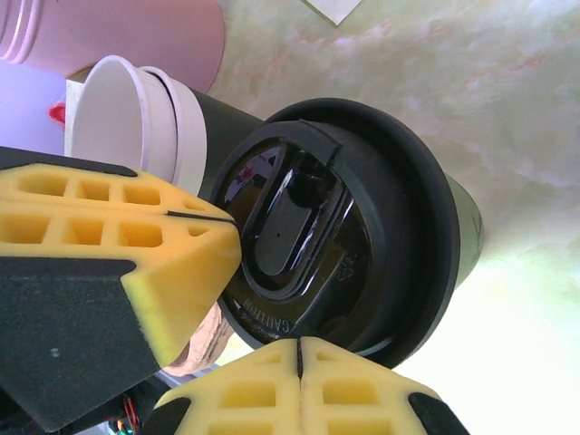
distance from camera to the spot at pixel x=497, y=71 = 6.8 inches.
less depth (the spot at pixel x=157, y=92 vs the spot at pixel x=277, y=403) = The spot at pixel x=277, y=403.
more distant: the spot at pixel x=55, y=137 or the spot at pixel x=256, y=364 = The spot at pixel x=55, y=137.
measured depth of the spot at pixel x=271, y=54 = 10.8 inches.
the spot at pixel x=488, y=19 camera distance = 6.9 inches.
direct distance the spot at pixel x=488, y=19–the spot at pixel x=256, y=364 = 7.8 inches.
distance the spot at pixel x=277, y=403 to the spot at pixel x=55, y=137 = 28.6 inches.
